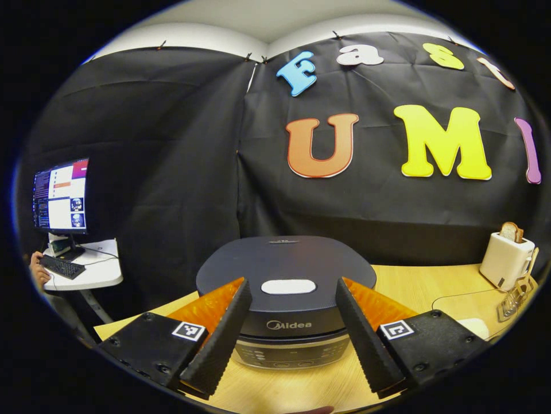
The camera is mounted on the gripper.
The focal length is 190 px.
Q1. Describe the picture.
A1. A two-fingered gripper reaches toward a dark Midea appliance on a wooden table, with colourful letters on a black curtain behind and a computer workstation to the left.

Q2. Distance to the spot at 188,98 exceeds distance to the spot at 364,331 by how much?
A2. About 545mm

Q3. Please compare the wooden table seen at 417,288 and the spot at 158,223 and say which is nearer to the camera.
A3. The wooden table seen at 417,288

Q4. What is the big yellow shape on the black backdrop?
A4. It is a letter M.

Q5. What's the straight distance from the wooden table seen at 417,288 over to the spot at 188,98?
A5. About 1127mm

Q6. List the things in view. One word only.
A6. Cooker, gripper, letters, curtain, table, toaster, monitor, keyboard

